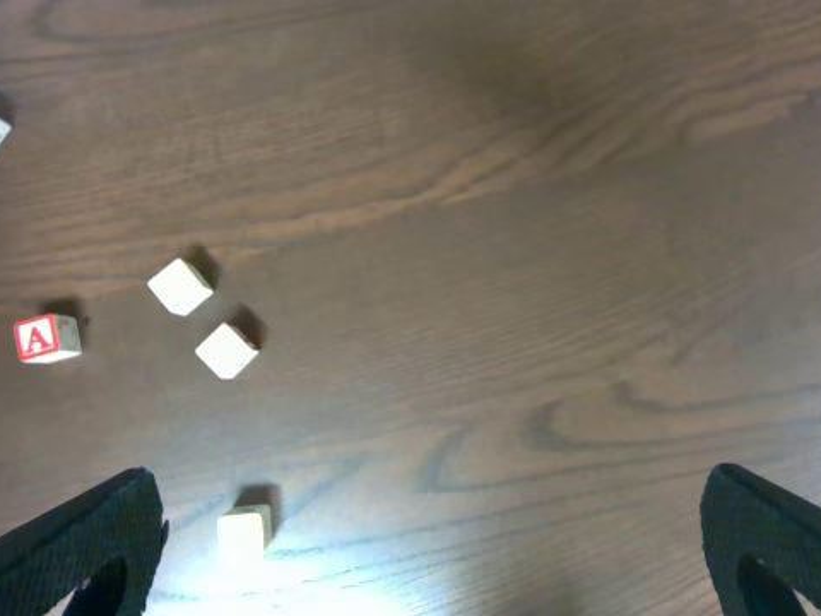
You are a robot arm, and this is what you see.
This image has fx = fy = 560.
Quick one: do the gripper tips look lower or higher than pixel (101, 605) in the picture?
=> Higher.
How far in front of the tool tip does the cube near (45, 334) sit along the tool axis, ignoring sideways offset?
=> Approximately 291 mm.
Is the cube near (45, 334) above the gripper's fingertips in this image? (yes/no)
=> Yes.
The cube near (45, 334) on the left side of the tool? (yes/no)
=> Yes.
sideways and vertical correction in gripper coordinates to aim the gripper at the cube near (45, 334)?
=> 283 mm left and 119 mm down.
